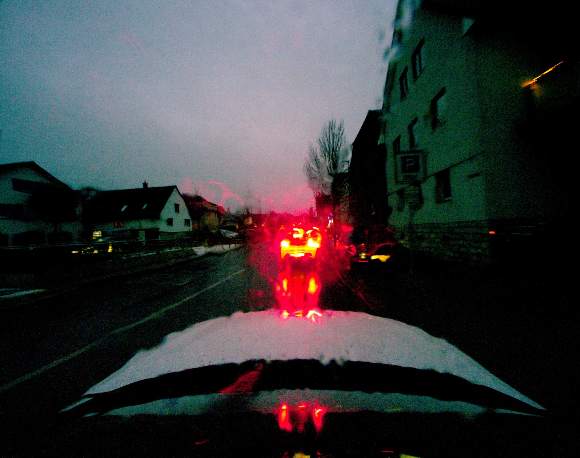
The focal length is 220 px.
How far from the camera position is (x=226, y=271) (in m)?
8.21

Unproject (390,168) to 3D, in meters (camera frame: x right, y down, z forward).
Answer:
(2.76, -1.67, 6.22)

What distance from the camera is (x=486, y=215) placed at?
6.22 m

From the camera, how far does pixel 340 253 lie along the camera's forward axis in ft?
31.9

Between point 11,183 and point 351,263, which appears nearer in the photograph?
point 351,263

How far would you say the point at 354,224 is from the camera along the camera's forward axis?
2244 centimetres

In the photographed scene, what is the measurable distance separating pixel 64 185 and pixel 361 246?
2787 centimetres

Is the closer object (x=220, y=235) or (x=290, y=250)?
(x=290, y=250)

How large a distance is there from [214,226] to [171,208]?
22.0m

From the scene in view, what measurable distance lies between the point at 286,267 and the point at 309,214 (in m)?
33.0

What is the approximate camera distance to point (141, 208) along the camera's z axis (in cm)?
3301

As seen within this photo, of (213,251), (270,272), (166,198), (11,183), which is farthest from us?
(166,198)

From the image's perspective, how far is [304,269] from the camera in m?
9.31

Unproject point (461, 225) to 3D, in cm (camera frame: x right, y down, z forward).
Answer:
(561, -6, 729)

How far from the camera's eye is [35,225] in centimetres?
1872

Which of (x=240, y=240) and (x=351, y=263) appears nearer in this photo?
(x=351, y=263)

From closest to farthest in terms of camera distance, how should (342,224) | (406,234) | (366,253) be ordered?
(366,253)
(406,234)
(342,224)

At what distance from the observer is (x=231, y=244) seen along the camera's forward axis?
2226cm

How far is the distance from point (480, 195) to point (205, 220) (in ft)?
171

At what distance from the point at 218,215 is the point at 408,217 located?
5799 cm

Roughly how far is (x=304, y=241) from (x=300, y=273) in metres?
1.40

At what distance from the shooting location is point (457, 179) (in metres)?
7.36

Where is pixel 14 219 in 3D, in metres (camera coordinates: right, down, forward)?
(-22.46, -0.63, 17.46)
